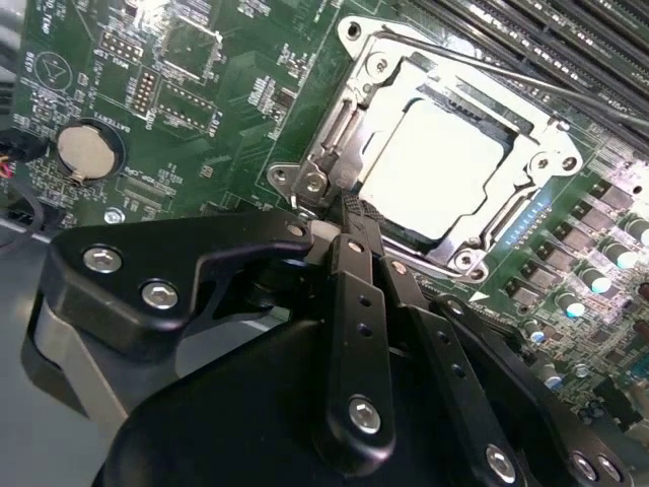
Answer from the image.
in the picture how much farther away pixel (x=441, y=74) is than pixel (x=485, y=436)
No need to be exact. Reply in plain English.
It's 0.07 m deeper.
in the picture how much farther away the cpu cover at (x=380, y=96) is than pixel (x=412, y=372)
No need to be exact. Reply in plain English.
It's 0.05 m deeper.
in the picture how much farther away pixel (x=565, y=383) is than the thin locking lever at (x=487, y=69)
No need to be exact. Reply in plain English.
It's 0.07 m deeper.
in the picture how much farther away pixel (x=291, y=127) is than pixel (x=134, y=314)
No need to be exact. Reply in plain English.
It's 0.08 m deeper.
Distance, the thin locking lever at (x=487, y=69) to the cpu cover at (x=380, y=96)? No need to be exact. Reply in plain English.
Approximately 0.04 m.
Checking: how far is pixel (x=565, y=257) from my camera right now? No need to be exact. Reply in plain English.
Estimated at 0.16 m.
